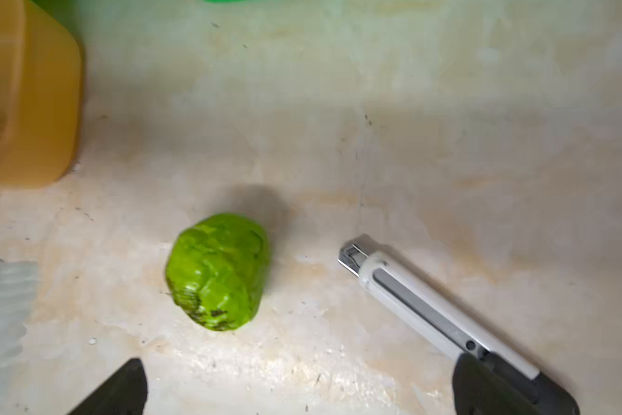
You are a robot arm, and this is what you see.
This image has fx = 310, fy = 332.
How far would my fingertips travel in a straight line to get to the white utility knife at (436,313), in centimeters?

Approx. 14.5 centimeters.

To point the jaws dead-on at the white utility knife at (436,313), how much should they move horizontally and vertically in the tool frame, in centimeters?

Right by 9.3 centimeters; down by 6.5 centimeters.

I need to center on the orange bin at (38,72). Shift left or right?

Left.

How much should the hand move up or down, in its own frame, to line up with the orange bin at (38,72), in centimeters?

Up by 6.4 centimeters.

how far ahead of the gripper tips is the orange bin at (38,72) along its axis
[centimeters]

Approx. 18.7 centimeters.

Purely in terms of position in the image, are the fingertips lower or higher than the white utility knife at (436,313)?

Lower.

